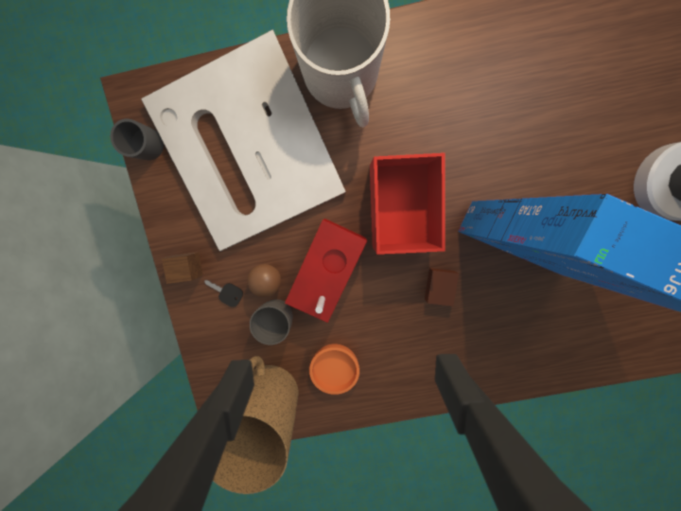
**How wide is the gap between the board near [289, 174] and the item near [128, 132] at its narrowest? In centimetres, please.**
About 0.5 cm

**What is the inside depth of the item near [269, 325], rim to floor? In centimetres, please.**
About 3.6 cm

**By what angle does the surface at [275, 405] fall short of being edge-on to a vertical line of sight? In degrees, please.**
About 3 degrees

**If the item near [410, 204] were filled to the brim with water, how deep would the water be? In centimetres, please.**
About 6.0 cm

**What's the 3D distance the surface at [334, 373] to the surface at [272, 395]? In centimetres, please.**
About 9.3 cm

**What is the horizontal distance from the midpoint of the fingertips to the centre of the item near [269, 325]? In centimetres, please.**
About 12.2 cm

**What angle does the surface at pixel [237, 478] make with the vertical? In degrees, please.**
About 2 degrees

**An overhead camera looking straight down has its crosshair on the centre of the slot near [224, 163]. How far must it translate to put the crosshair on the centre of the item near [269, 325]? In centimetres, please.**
About 19.6 cm

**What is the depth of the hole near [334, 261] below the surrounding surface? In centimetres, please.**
About 0.6 cm

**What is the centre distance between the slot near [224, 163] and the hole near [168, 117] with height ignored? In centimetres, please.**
About 8.1 cm

